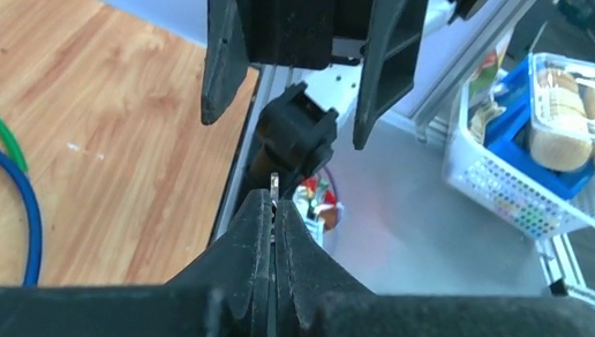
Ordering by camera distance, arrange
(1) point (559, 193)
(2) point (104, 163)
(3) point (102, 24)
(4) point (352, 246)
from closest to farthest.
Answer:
(2) point (104, 163) → (4) point (352, 246) → (3) point (102, 24) → (1) point (559, 193)

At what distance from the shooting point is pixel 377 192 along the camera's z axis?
2.426 ft

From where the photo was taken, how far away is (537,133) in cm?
75.0

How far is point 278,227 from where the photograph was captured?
0.383 ft

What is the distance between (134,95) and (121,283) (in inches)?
10.68

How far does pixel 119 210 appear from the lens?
0.527 metres

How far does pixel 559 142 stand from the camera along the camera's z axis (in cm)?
74.7

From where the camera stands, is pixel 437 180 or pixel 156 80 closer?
pixel 156 80

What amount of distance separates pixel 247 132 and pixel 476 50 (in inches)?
15.70

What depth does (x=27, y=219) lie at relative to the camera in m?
0.469

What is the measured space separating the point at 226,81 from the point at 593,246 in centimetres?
284.6

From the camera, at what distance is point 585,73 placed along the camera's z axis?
0.886m

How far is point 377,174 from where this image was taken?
0.764 meters

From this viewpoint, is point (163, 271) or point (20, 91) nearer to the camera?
point (163, 271)

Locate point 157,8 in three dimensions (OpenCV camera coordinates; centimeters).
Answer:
(-24.0, -27.3, 82.7)

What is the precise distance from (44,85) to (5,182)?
0.503 feet

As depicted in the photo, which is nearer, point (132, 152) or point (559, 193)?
point (132, 152)

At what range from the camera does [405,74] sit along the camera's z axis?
0.237 metres

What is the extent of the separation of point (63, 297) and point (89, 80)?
65.8cm

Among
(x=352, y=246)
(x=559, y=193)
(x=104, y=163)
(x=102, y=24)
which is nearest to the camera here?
(x=104, y=163)

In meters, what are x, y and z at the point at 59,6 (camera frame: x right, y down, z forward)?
(-0.346, -0.235, 0.694)

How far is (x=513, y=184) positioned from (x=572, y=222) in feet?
0.344

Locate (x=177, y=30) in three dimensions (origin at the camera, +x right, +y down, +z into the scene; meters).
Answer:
(-0.212, -0.242, 0.853)
